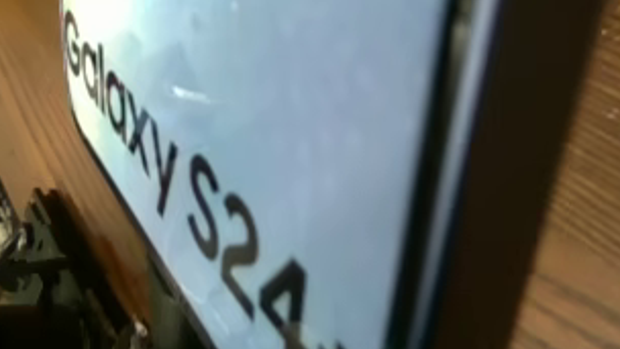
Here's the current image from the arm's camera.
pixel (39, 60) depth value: 571 mm
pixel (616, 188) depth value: 235 mm
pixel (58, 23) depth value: 551 mm
